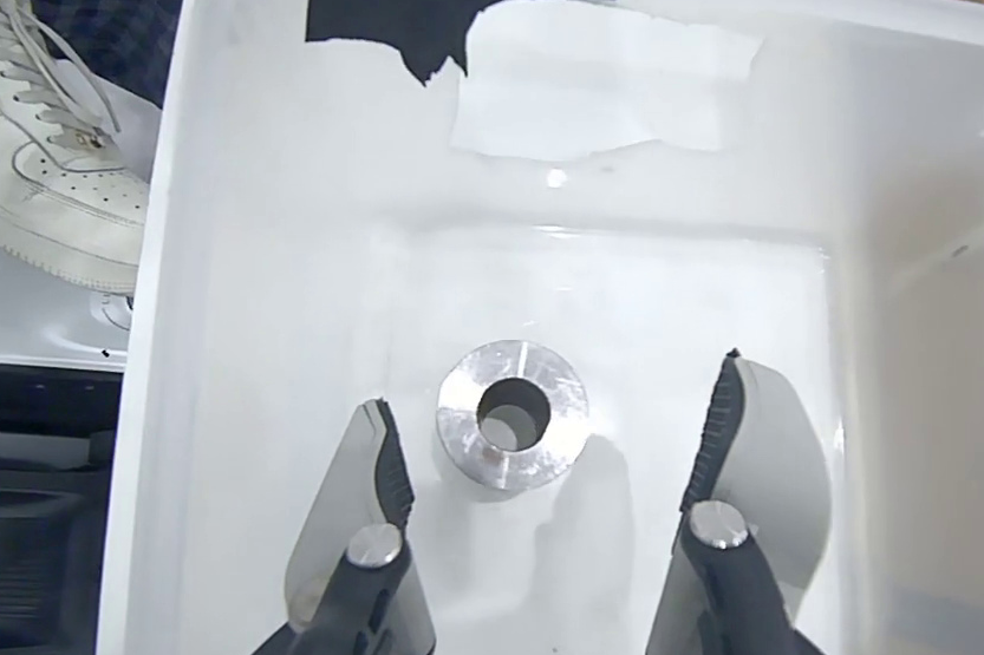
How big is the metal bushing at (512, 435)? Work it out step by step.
True span ≈ 3.8 cm
Edge pixels: (507, 340), (516, 491)
Span in pixels = √((516 - 507)² + (491 - 340)²) = 151 px
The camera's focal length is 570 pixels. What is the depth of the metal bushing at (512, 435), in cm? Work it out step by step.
Depth = focal length · true span / span in pixels = 570 · 3.8 / 151 = 14.3 cm
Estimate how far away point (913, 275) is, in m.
0.175
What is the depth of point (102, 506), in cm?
46.1
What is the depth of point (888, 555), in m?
0.182
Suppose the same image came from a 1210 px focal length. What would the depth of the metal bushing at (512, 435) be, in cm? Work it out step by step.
Depth = focal length · true span / span in pixels = 1210 · 3.8 / 151 = 30.5 cm
